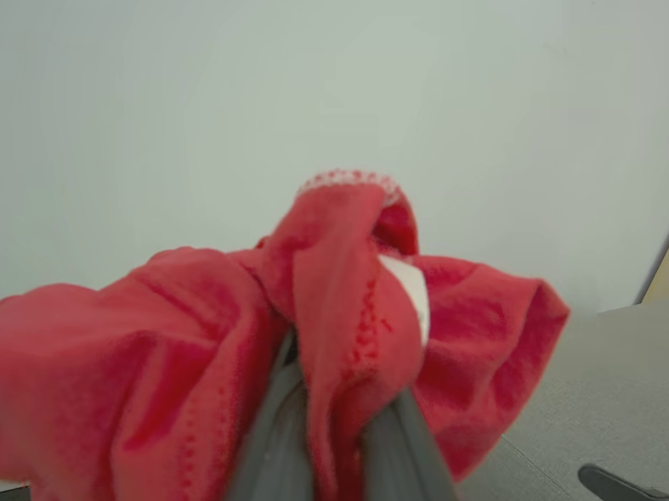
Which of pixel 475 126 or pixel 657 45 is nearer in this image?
pixel 475 126

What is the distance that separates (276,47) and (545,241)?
83.4 cm

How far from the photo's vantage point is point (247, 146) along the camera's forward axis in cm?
59.9

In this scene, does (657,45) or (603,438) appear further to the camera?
(657,45)

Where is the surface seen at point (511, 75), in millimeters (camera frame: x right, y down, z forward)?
(341, -336, 813)

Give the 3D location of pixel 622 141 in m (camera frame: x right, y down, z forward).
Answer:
(0.747, -0.283, 1.083)

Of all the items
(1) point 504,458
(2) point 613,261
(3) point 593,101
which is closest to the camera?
(1) point 504,458

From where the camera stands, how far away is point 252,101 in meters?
0.582

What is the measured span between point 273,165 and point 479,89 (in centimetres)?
42.8

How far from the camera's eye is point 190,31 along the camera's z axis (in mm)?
514

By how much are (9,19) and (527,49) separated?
2.693ft

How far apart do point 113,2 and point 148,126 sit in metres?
0.137

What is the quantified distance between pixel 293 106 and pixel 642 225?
4.122 ft

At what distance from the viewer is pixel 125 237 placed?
1.810 feet

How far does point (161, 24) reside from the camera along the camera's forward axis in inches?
19.52

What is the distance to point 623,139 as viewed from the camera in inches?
42.68

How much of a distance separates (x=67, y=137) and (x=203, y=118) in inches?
6.47

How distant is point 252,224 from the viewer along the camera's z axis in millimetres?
643

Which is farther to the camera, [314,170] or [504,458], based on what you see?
[314,170]

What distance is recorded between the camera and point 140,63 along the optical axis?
1.633ft

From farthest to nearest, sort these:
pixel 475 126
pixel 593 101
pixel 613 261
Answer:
1. pixel 613 261
2. pixel 593 101
3. pixel 475 126

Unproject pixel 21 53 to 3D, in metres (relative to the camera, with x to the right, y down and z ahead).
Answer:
(-0.336, -0.214, 0.435)

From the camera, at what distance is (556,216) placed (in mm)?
1056
